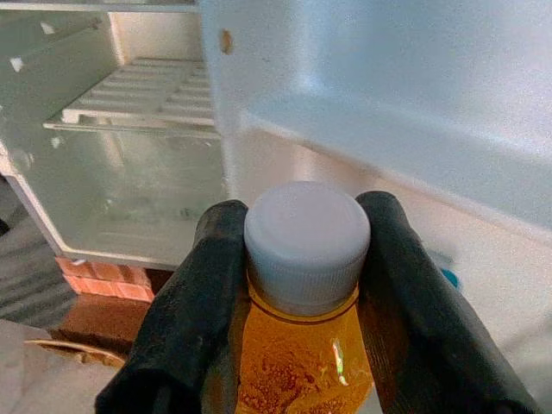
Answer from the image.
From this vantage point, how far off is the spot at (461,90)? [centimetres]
Estimated at 19.5 cm.
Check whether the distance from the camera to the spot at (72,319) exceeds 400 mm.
yes
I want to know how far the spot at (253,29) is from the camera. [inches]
The depth is 8.9 in.
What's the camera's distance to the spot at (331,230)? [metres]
About 0.076 m.
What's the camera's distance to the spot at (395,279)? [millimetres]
That's 65 mm.
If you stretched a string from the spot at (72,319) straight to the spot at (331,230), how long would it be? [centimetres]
Approximately 86.9 cm.
